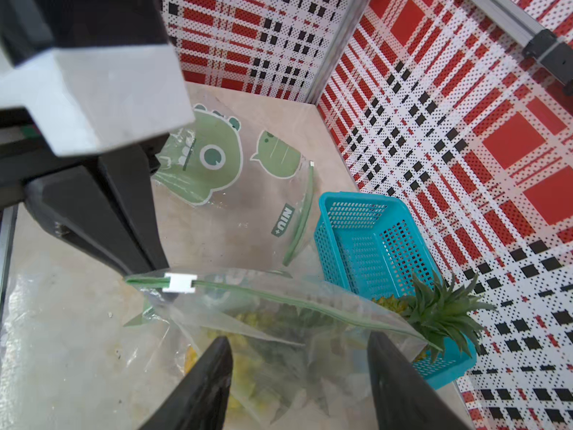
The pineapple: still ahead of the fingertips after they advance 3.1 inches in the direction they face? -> Yes
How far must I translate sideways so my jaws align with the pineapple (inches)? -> right by 7.5
